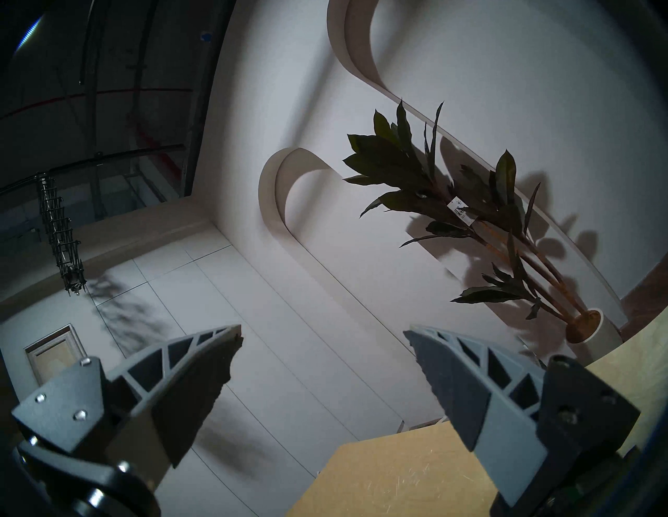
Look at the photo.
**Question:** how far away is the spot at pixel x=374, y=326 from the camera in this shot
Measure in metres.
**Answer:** 1.94

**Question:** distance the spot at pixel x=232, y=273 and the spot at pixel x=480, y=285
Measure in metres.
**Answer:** 1.86

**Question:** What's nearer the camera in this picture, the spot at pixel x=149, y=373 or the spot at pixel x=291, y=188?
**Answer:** spot at pixel x=149, y=373

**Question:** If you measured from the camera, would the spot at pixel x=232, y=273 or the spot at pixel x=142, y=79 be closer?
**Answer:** spot at pixel x=232, y=273

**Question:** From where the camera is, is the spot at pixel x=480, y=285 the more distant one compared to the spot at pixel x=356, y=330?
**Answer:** no

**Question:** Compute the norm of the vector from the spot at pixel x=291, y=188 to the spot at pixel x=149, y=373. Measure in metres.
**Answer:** 2.04

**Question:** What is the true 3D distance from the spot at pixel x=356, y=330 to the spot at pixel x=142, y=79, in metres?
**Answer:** 3.96

